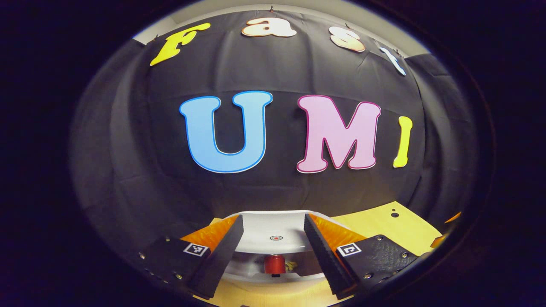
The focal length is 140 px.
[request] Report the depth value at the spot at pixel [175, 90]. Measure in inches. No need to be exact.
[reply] 15
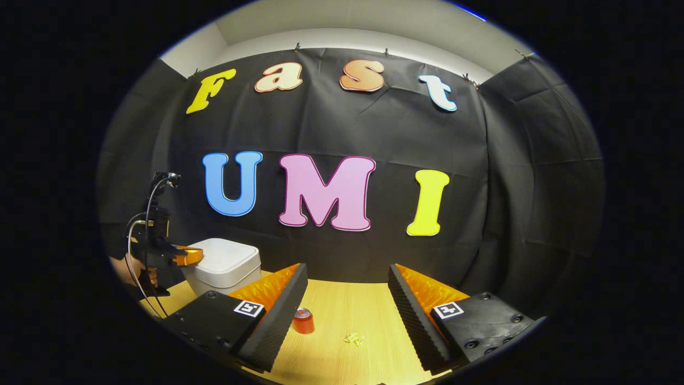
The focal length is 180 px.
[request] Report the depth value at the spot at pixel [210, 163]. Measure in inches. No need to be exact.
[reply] 22
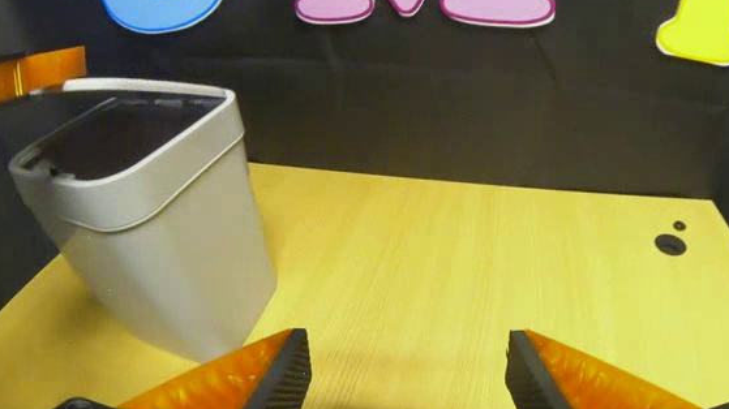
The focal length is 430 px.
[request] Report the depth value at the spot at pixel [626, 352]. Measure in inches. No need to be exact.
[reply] 15
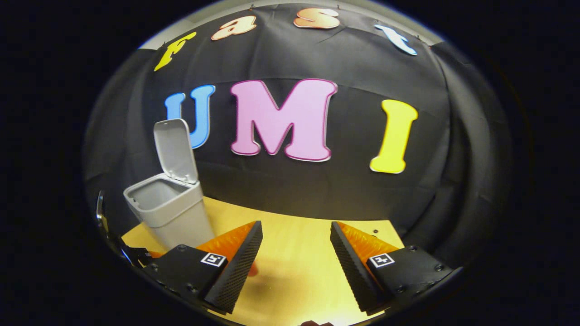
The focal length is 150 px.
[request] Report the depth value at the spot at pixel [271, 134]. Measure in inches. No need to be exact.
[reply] 17
